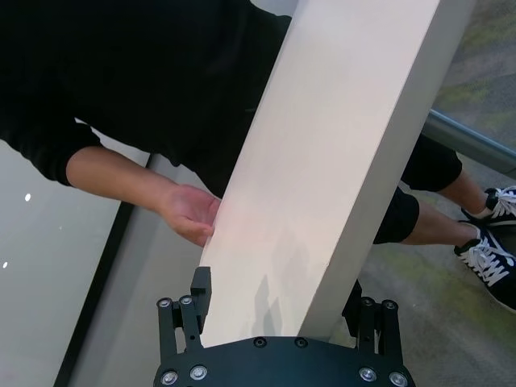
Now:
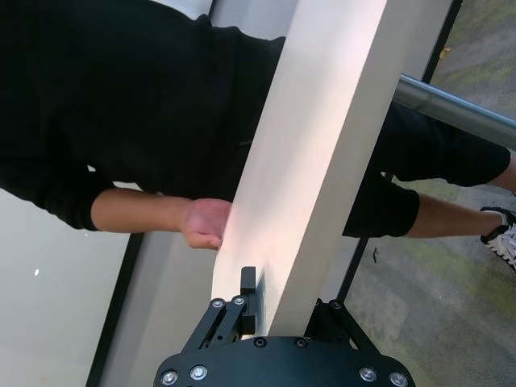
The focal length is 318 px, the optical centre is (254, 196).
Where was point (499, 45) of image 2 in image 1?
[479, 68]
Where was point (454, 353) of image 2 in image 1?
[424, 359]
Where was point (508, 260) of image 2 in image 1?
[478, 272]
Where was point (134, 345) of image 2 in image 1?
[107, 343]
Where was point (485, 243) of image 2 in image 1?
[458, 254]
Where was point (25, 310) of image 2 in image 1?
out of view
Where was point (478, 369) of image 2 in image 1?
[446, 375]
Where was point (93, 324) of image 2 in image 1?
[65, 321]
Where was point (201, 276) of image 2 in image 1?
[180, 275]
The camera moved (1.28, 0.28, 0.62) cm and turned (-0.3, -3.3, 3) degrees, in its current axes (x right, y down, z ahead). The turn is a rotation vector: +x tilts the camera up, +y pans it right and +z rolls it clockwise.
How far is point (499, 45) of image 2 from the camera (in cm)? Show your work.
Same point in image 1: (479, 68)
Lens distortion: small
Without the rotation = (479, 68) rotated by (0.3, 3.3, -3) degrees = (501, 48)
Shift in y = 48 − 45 = 3 px, too small to triangulate
Depth by eye ≈ 101.5 cm
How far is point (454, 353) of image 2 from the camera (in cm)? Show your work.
Same point in image 1: (424, 359)
Lens distortion: small
Without the rotation = (424, 359) rotated by (0.3, 3.3, -3) degrees = (456, 353)
Shift in x = 456 − 454 = 2 px, too small to triangulate
Depth by eye ≈ 85.6 cm
